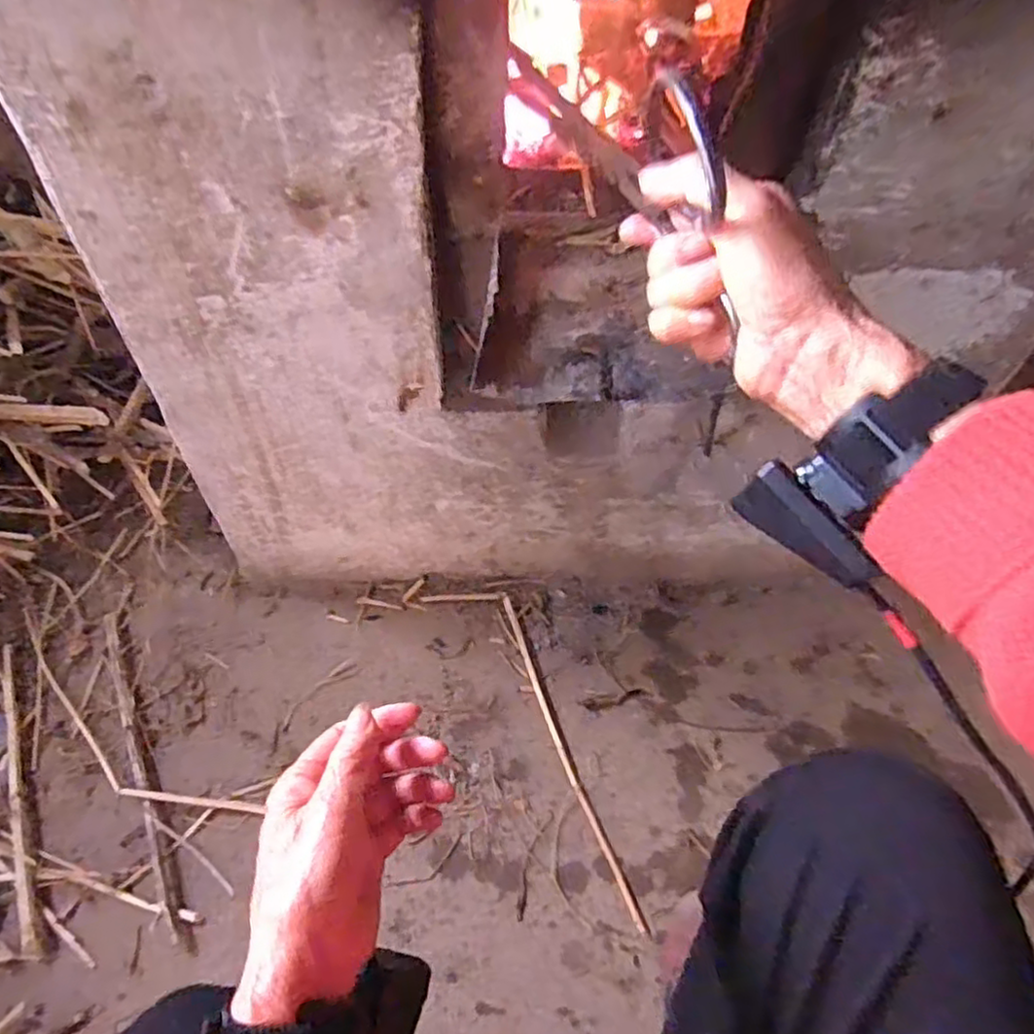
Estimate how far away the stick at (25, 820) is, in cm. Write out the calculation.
Endpoints: (6, 643), (33, 961)
True size ≈ 37.4 cm
Size in pixels = √((33 - 6)² + (961 - 643)²) = 319 px
Focal length ≈ 680 px
Depth = focal length × true size / size in pixels = 680 × 37.4 / 319 = 79.7 cm
